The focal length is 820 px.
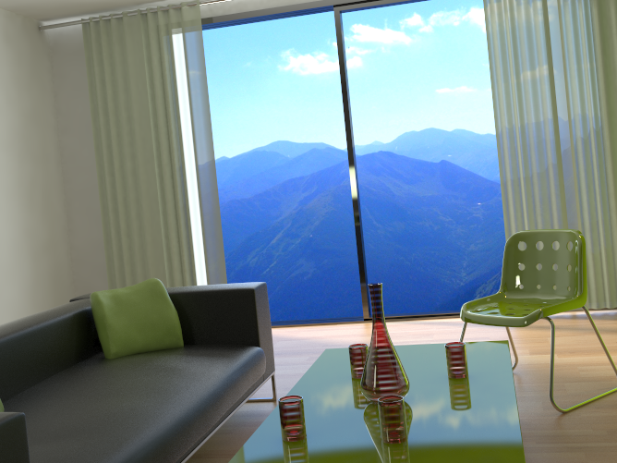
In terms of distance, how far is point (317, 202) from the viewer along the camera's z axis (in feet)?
40.9

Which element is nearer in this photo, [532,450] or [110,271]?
[532,450]

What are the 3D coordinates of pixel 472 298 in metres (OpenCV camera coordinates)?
(2.43, 0.99, 12.28)

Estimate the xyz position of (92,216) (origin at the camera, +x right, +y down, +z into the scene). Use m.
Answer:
(-1.78, -0.12, 6.72)

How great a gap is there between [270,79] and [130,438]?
1014 centimetres

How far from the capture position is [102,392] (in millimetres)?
3208

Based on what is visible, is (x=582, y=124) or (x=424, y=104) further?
(x=424, y=104)

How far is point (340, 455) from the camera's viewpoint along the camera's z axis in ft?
7.58

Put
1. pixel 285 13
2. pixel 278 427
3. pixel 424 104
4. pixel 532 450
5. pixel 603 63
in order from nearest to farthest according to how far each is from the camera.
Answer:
pixel 278 427 → pixel 532 450 → pixel 603 63 → pixel 285 13 → pixel 424 104

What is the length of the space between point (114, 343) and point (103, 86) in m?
3.24

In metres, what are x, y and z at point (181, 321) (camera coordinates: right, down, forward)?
(-0.64, 0.45, 4.13)

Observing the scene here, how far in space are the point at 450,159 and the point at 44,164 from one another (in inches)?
280

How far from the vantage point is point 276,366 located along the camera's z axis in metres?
5.09

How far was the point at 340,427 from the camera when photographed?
101 inches

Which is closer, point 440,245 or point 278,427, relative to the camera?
point 278,427

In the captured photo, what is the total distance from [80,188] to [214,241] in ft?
4.19

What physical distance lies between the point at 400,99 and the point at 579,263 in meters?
8.61

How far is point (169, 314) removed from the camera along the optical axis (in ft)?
13.1

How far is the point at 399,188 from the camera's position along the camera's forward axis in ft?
40.5

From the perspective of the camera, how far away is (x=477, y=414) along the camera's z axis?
2572mm

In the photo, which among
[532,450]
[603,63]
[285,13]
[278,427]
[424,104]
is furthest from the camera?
[424,104]

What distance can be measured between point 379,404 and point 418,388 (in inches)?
23.0

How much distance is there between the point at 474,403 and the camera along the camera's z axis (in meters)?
2.69
